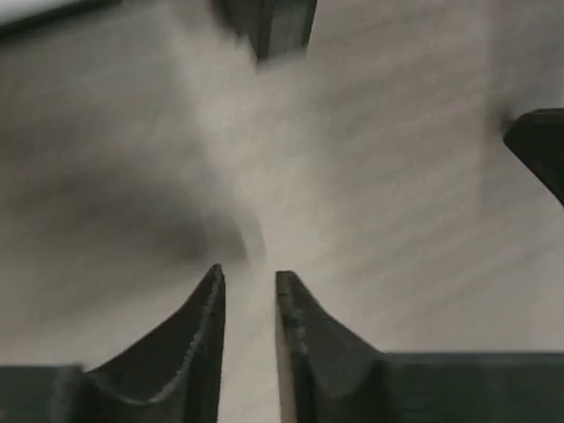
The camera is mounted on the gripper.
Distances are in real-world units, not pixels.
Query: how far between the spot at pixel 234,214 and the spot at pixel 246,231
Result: 0.007 metres
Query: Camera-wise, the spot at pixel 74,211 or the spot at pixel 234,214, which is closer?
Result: the spot at pixel 74,211
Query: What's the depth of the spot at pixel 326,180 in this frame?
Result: 0.165 metres
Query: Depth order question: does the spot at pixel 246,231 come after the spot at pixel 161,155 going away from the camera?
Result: yes
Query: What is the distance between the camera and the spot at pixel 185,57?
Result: 0.130 metres
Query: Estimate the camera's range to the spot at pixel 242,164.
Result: 0.149 metres
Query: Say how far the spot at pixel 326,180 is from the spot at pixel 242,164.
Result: 0.030 metres
